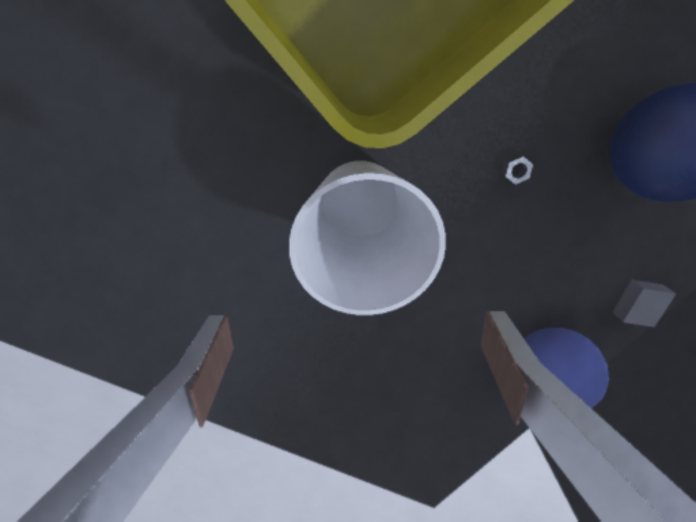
1. Tell me the distance from the viewpoint to the spot at pixel (x=0, y=345).
125.9cm
2. Estimate the distance from the camera to the nut located at (x=522, y=173).
27.0cm
3. How far into the scene is the ball located at (x=658, y=146), counting from the camera?
21.6cm
4. dist the block located at (x=643, y=303) to the cup located at (x=366, y=241)?
22.5cm
5. what is distance of the cup located at (x=366, y=241) to the camera
28.5cm
6. The block located at (x=643, y=303) farther than the spot at pixel (x=642, y=36) by?
7.3cm
7. How far does the spot at pixel (x=316, y=46) lie from the point of view of this shot?
23.3cm
